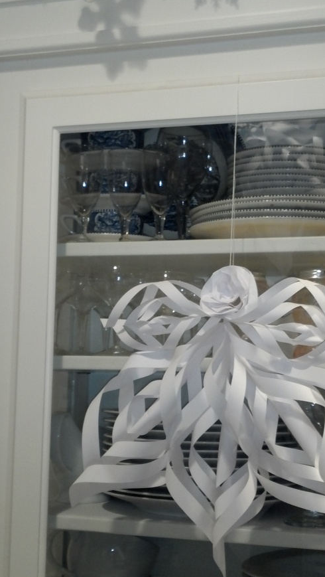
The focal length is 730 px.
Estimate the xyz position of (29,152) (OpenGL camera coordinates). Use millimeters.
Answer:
(-192, 196, -1073)

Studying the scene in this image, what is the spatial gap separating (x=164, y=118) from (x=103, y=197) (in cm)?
14

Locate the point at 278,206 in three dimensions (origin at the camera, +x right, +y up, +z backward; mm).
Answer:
(152, 108, -966)

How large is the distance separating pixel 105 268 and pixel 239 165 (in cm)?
23

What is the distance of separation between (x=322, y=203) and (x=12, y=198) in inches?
17.4

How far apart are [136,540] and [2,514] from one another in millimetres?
190

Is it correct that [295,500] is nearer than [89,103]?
Yes

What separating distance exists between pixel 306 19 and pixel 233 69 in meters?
0.11

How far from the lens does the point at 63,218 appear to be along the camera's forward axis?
1062mm

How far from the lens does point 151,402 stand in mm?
990

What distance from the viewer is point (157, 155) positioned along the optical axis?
40.9 inches

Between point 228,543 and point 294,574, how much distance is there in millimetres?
92

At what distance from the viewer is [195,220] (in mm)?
1011

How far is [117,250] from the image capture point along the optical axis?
40.7 inches

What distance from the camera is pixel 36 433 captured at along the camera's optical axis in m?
1.02

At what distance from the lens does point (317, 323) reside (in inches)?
35.8

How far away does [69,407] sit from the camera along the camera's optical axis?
3.35ft

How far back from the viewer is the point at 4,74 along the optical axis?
3.63ft

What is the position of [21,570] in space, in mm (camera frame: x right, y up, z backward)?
(-193, -386, -996)
